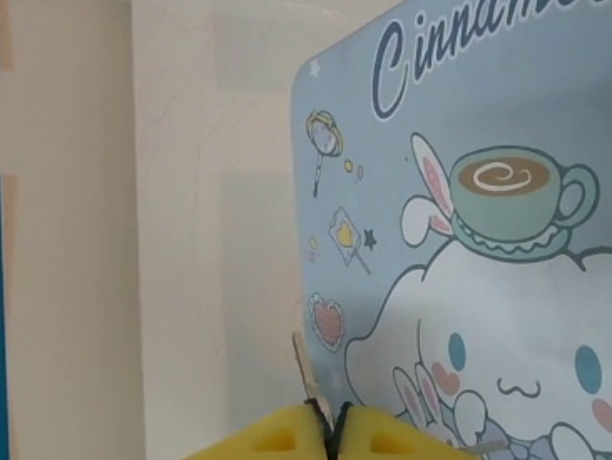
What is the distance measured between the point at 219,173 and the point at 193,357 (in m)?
0.167

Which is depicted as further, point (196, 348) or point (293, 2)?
point (196, 348)

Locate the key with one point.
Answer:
(305, 372)

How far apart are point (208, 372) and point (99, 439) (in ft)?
1.036

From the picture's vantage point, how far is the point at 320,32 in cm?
34.4

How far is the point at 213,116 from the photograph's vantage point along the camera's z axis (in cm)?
49.1

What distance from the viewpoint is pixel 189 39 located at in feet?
1.748

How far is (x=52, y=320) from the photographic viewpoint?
739mm

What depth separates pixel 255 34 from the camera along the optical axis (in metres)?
0.419

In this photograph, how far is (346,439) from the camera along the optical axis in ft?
0.267

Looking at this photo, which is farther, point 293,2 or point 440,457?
point 293,2

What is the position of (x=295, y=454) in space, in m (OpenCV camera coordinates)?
(-0.001, 0.026, 0.078)

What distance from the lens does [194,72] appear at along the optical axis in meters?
0.527

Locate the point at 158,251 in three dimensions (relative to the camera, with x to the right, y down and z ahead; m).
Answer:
(-0.143, 0.021, 0.640)

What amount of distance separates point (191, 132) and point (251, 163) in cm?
12.6

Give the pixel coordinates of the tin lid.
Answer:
(582, 143)

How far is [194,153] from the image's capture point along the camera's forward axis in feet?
1.749

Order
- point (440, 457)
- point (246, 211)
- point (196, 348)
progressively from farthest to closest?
1. point (196, 348)
2. point (246, 211)
3. point (440, 457)
